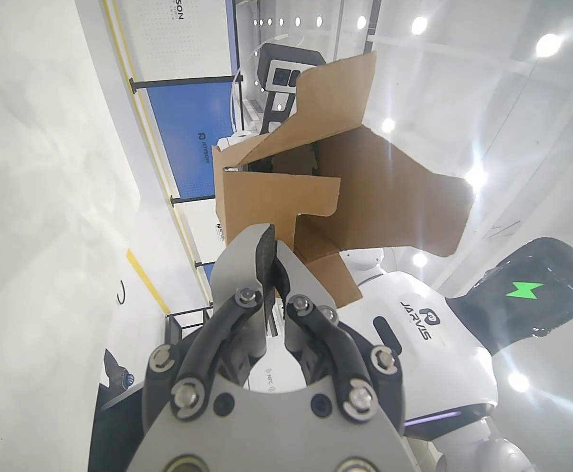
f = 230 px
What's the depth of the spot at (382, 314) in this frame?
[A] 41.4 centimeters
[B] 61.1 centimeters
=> A
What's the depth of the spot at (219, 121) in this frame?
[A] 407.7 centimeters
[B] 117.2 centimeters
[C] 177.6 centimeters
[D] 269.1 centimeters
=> D
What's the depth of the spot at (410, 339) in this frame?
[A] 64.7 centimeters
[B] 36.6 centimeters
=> B
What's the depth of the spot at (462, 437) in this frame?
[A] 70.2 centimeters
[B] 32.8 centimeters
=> B
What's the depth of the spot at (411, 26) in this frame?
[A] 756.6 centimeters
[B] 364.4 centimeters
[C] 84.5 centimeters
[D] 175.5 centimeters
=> B
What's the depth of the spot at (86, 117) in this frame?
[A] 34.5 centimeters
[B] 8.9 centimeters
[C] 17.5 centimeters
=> A
